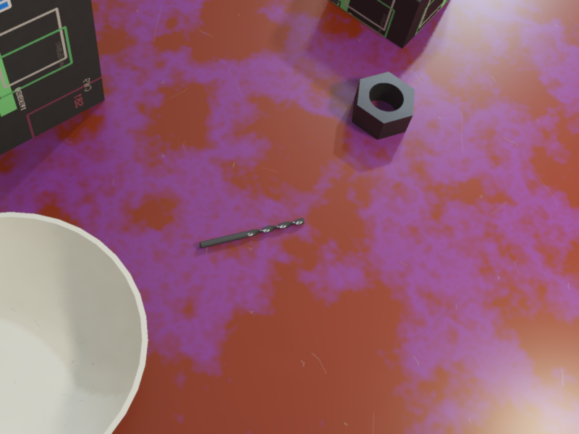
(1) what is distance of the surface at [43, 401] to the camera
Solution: 43.2 centimeters.
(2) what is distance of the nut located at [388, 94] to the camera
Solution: 55.5 centimeters.
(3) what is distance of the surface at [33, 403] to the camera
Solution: 43.1 centimeters.
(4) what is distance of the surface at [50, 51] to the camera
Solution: 46.0 centimeters.
